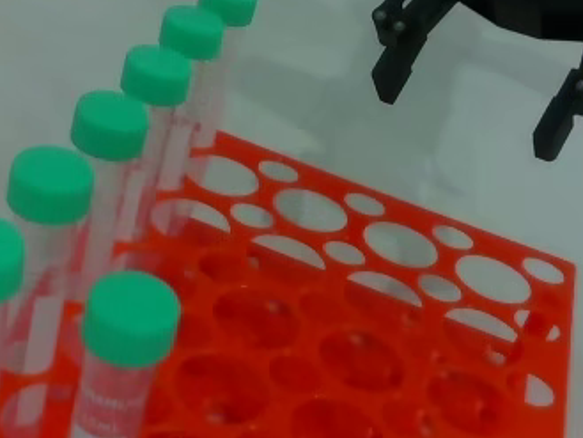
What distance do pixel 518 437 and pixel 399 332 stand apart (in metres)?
0.050

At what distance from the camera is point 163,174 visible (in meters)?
0.373

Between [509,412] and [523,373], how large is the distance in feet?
0.071

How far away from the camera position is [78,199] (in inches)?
10.40

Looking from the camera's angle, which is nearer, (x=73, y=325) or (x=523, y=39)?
(x=73, y=325)

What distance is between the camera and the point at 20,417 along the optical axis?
0.297m

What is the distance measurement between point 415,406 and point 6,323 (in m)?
0.135

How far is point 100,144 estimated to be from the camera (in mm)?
291

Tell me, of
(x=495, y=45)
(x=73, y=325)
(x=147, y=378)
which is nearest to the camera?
(x=147, y=378)

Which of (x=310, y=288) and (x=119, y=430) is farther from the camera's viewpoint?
(x=310, y=288)

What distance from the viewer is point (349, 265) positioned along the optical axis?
37.5 cm

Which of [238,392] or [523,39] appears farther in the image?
[523,39]

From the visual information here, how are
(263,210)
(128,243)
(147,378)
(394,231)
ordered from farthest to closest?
1. (394,231)
2. (263,210)
3. (128,243)
4. (147,378)

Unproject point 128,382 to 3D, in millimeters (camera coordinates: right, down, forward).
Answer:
(-36, 36, 239)

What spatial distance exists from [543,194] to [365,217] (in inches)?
7.96

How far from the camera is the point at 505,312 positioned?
14.99 inches

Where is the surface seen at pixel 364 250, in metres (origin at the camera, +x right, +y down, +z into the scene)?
(0.026, 0.011, 0.388)

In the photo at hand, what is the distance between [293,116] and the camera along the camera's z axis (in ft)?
1.863

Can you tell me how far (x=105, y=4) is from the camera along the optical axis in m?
0.609

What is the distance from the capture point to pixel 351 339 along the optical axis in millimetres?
350

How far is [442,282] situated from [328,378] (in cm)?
13.5

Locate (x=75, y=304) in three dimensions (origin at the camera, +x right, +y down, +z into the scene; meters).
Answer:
(-0.064, 0.025, 0.316)

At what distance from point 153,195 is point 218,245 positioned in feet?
0.095
